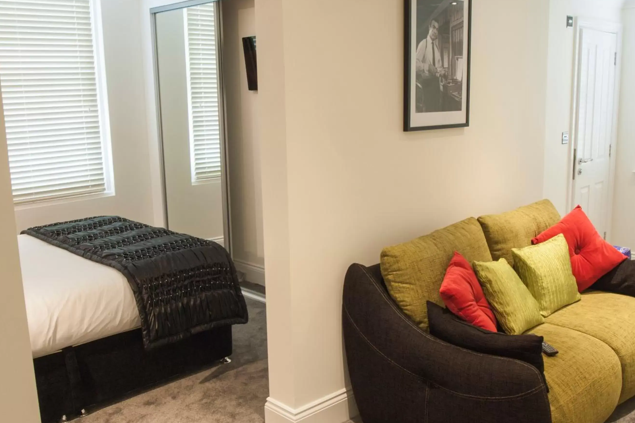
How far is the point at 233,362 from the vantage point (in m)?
3.74

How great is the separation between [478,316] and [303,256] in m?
0.80

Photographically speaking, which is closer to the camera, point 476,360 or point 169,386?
point 476,360

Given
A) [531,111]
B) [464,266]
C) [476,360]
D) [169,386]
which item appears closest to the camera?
[476,360]

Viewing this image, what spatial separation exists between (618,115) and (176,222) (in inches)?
150

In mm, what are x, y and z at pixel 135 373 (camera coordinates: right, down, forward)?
(-943, 842, 3330)

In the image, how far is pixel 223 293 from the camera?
3.59 metres

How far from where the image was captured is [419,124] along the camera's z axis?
128 inches

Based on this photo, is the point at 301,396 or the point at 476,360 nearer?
the point at 476,360

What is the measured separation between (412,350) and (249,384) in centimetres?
119

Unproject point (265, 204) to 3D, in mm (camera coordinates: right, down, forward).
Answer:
(-229, -33, 2852)

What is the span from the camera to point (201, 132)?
5095 mm

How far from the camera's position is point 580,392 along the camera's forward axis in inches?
100

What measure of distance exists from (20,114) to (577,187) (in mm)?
4256

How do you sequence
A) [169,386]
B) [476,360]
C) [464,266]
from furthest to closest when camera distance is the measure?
[169,386] → [464,266] → [476,360]

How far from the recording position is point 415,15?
3.14 meters

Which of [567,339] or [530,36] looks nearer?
[567,339]

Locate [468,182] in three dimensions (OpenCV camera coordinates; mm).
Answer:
(869, -168, 3708)

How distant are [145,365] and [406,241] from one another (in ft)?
4.93

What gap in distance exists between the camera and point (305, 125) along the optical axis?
9.10 feet

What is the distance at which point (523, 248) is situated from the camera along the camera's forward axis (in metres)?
3.33

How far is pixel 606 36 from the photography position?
5147mm

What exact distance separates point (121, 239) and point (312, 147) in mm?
1611
